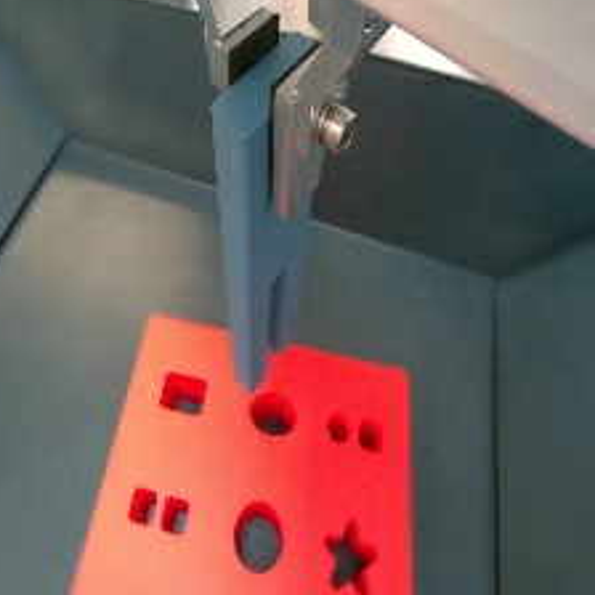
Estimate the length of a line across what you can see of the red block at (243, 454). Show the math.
Physical span ≈ 23.0 cm
Edges: (112, 454), (407, 454)
Span in pixels = 407 - 112 = 295 px
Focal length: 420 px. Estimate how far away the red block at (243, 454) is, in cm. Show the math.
Depth = focal length × physical span / span in pixels = 420 × 23.0 / 295 = 32.7 cm
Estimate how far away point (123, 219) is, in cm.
48.6
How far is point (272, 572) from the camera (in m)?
0.287
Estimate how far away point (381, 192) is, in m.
0.437
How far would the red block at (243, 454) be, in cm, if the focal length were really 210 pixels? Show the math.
Depth = focal length × physical span / span in pixels = 210 × 23.0 / 295 = 16.4 cm
